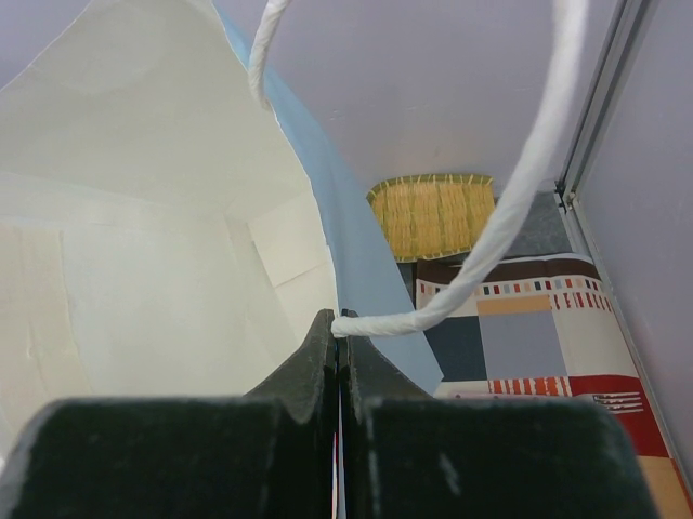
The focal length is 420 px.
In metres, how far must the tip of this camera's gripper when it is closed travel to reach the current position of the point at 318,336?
0.034

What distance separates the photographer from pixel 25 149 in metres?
0.187

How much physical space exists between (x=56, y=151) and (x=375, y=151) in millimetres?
524

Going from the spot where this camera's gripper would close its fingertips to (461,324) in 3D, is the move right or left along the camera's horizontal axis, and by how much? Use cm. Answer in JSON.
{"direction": "right", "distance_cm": 16.6}

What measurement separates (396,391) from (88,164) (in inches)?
8.07

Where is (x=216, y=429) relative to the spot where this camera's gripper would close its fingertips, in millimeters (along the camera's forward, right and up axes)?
(-117, -8, 8)

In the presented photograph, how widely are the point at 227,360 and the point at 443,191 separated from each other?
52.6 cm

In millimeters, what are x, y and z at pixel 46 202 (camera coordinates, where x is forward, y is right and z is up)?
(207, -148, 29)

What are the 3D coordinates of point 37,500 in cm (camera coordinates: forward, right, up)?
(2.9, -2.1, -1.7)

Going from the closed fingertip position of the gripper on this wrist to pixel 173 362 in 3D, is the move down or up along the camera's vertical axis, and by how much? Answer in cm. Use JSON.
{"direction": "down", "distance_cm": 3.8}

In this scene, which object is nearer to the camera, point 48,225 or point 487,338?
point 48,225

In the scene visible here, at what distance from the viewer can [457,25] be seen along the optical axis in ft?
1.662

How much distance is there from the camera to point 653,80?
463mm

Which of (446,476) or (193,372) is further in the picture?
(193,372)

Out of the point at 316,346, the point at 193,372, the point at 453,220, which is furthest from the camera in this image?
the point at 453,220

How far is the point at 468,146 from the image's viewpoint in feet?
2.161

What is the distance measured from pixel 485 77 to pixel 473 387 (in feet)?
1.347

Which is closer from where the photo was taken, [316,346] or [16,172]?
[316,346]

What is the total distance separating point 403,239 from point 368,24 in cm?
31.3

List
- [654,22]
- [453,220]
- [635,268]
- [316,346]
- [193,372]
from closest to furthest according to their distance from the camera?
1. [316,346]
2. [193,372]
3. [654,22]
4. [635,268]
5. [453,220]

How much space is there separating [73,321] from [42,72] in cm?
11.8

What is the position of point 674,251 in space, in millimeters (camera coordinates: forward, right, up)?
(458, 360, 10)

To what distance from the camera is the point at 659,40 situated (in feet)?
1.461

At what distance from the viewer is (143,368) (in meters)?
0.231

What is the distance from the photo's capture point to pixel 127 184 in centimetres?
23.2

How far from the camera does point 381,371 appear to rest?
91mm

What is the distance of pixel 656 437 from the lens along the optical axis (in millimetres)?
485
